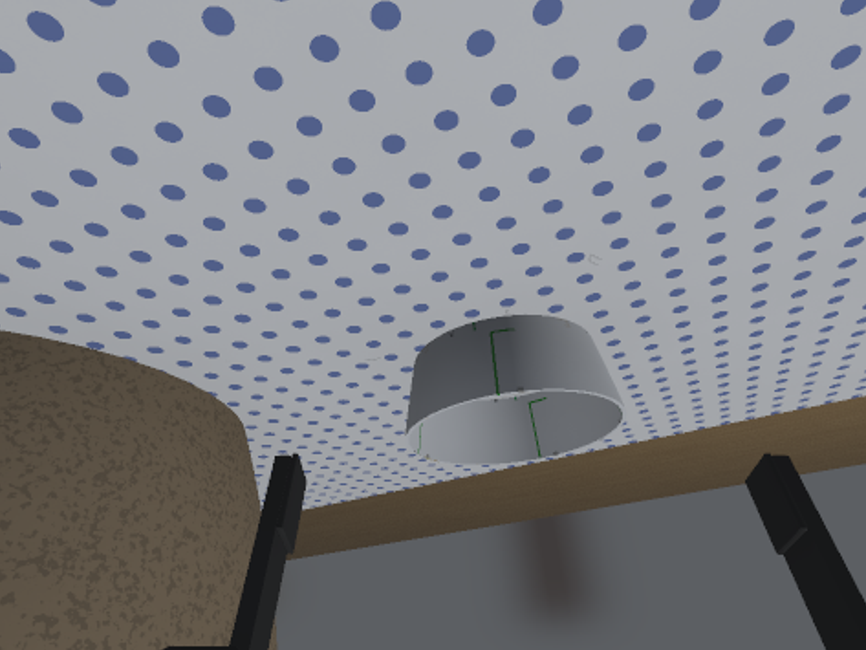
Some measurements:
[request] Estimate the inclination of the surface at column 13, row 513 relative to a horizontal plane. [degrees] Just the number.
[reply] 79
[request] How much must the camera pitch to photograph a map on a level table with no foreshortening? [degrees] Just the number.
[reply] 60
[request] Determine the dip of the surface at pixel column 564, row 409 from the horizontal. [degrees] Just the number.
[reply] 80
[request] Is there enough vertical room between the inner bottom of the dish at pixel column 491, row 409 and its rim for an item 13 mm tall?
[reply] Yes.
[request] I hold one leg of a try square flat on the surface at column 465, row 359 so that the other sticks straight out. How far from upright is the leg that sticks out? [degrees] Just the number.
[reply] 80
